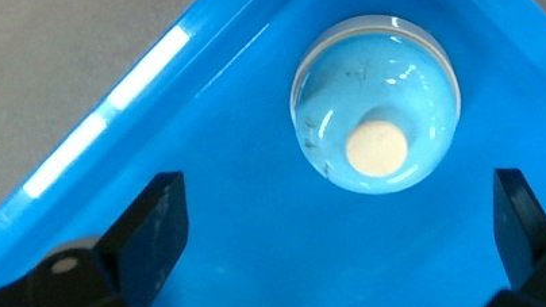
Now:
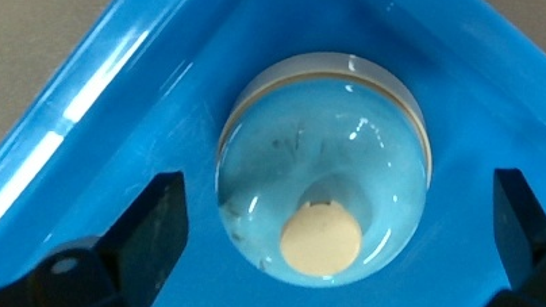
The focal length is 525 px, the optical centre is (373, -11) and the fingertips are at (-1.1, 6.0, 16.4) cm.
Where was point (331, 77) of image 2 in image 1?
[391, 33]
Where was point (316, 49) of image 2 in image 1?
[379, 11]
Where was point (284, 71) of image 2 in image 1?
[354, 24]
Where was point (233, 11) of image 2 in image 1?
out of view
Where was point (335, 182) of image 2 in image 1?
[390, 107]
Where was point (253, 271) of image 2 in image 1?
[317, 176]
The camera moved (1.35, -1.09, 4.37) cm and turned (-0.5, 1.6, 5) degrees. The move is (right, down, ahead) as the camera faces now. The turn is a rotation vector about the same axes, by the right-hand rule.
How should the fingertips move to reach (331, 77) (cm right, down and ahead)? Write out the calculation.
Match in image 1: (391, 33)
Lens distortion: small
Corrected for the turn = (391, 33) rotated by (0.5, -1.6, -5) degrees = (380, 27)
Shift in y = 27 − 77 = -50 px
Pixels from centre = 27 − (-11) = 38 px
Depth = (focal length × move down − pixels from centre × move ahead) / shift = (525 × (-1.09) − 38 × 4.37) / (-50) = (-572.25 − 166.06) / (-50) = -738.31 / (-50) = 14.8 cm
Right of the camera = (x − centre x) × depth / focal length = (331 − 373) × 14.8 / 525 = -1.2 cm
Down from the camera = (y − centre y) × depth / focal length = (77 − (-11)) × 14.8 / 525 = 2.5 cm
From the fingertips = (right, down, depth) − fingertips = (-1.2, 2.5, 14.8) − (-1.1, 6.0, 16.4) = (-0.1, -3.5, -1.6) cm
Between the fingers? no
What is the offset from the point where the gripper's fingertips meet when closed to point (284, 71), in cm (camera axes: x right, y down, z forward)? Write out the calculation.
Match in image 1: (354, 24)
Lens distortion: small
Corrected for the turn = (354, 24) rotated by (0.5, -1.6, -5) degrees = (342, 22)
Shift in x = 342 − 284 = 58 px
Pixels from centre = 342 − 373 = -31 px
Depth = (focal length × move right − pixels from centre × move ahead) / shift = (525 × 1.35 − (-31) × 4.37) / 58 = (708.75 − (-135.47)) / 58 = 844.22 / 58 = 14.6 cm
Right of the camera = (x − centre x) × depth / focal length = (284 − 373) × 14.6 / 525 = -2.5 cm
Down from the camera = (y − centre y) × depth / focal length = (71 − (-11)) × 14.6 / 525 = 2.3 cm
From the fingertips = (right, down, depth) − fingertips = (-2.5, 2.3, 14.6) − (-1.1, 6.0, 16.4) = (-1.4, -3.7, -1.8) cm
Between the fingers? no
